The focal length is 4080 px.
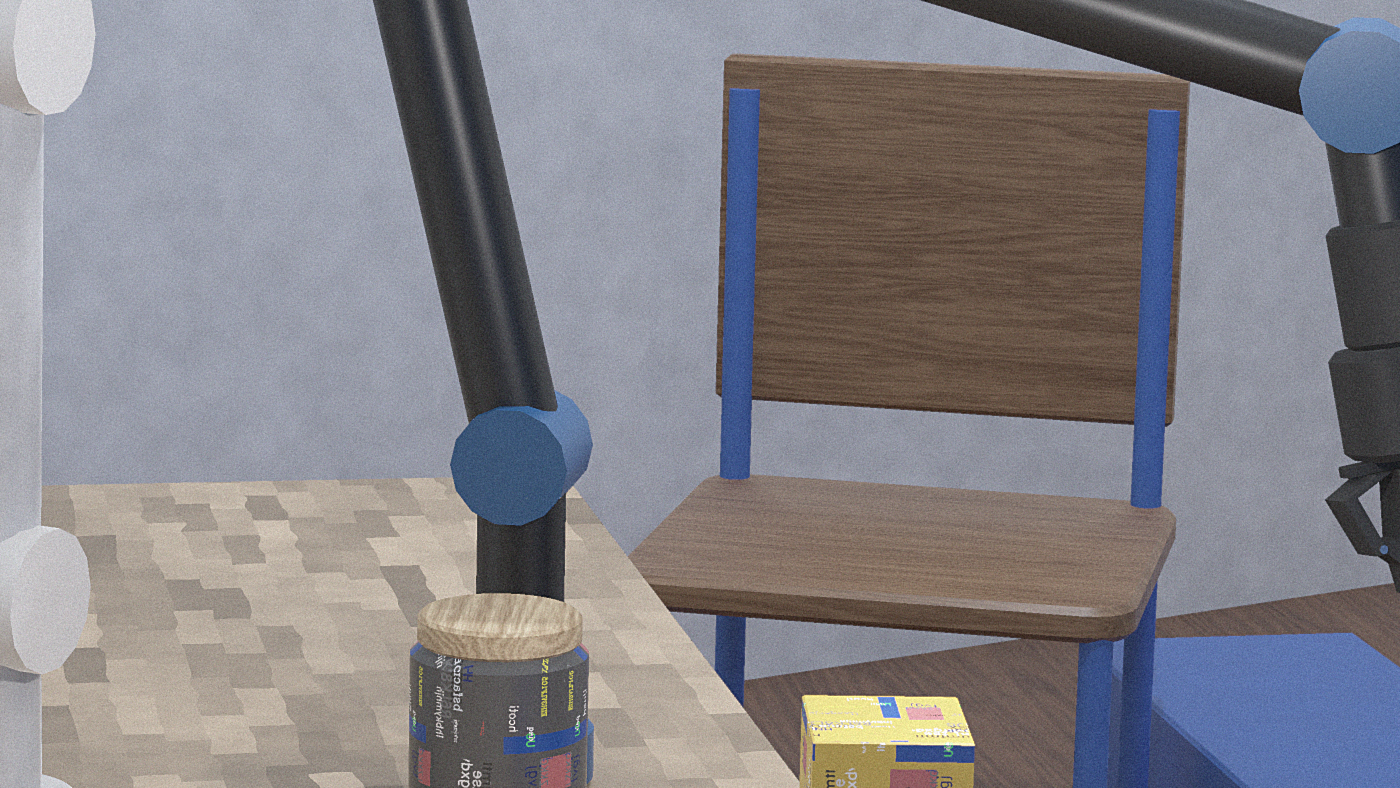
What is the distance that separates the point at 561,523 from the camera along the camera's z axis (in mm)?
2179

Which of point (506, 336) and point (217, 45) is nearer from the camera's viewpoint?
point (506, 336)

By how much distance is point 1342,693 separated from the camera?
3.88 meters

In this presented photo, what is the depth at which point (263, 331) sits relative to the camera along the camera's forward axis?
4.38 metres

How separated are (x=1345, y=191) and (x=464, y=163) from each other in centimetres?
45.6

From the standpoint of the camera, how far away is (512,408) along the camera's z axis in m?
2.15

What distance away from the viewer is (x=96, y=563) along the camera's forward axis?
2.67m

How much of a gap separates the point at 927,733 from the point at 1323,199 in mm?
3634

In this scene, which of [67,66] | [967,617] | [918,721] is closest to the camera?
[918,721]

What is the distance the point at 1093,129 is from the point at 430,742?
176.3cm

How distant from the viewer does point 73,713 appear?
232.5 cm

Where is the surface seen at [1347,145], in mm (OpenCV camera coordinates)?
(327, -125, 2060)

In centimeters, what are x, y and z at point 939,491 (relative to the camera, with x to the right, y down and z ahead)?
(21.9, 8.9, 373.0)

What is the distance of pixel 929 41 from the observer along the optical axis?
15.720ft

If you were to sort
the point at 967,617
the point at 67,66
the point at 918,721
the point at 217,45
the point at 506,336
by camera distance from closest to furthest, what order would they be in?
the point at 918,721
the point at 67,66
the point at 506,336
the point at 967,617
the point at 217,45

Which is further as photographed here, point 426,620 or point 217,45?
point 217,45

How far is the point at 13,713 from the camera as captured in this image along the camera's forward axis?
6.628 feet

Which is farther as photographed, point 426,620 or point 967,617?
point 967,617

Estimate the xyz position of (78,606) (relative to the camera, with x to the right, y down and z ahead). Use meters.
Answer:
(-0.310, 0.106, 2.038)

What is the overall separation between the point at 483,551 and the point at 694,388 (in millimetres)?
2524

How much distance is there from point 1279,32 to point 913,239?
5.341 ft

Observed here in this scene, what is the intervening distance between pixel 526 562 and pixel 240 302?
2231mm

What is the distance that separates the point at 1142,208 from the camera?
3644 mm
